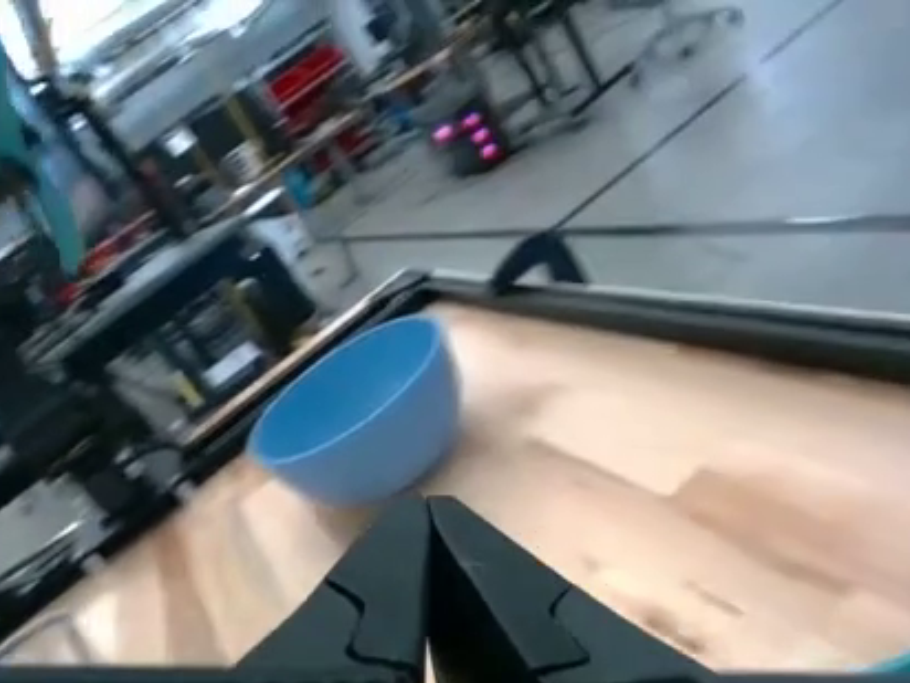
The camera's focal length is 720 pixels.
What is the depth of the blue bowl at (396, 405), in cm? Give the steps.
Actual size ~ 12.3 cm
Edges: (291, 486), (447, 352)
Size in the image = sqrt((447 - 291)**2 + (486 - 352)**2) = 206 px
Distance = focal length * actual size / size in the image = 720 * 12.3 / 206 = 43.0 cm
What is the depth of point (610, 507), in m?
0.341
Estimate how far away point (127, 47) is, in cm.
483.2
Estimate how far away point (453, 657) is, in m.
0.083
